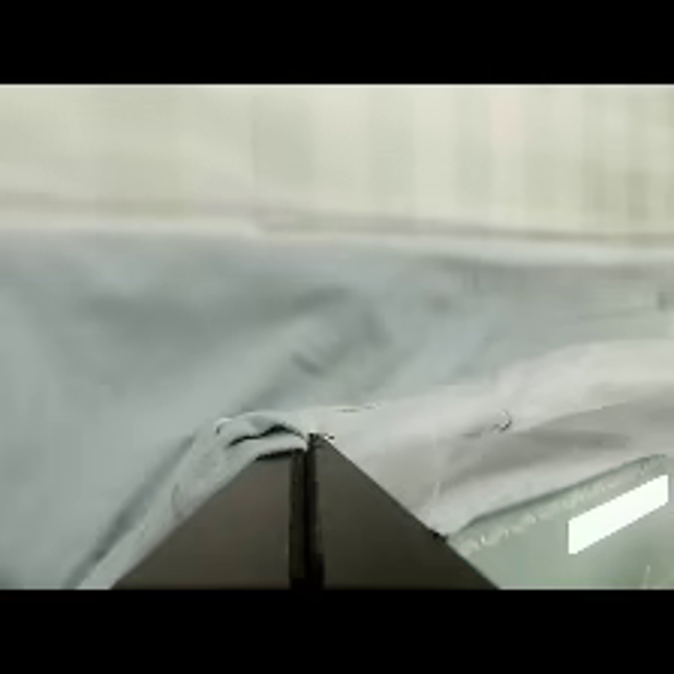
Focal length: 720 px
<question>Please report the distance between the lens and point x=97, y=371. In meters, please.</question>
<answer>0.287m</answer>
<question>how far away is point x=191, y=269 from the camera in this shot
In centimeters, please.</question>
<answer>31.4cm</answer>
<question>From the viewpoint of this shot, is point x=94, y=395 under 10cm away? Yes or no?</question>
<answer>No</answer>
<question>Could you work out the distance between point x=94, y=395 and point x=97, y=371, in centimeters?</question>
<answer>1.0cm</answer>
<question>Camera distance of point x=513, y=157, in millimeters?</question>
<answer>476mm</answer>
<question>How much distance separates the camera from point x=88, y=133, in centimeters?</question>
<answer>28.2cm</answer>
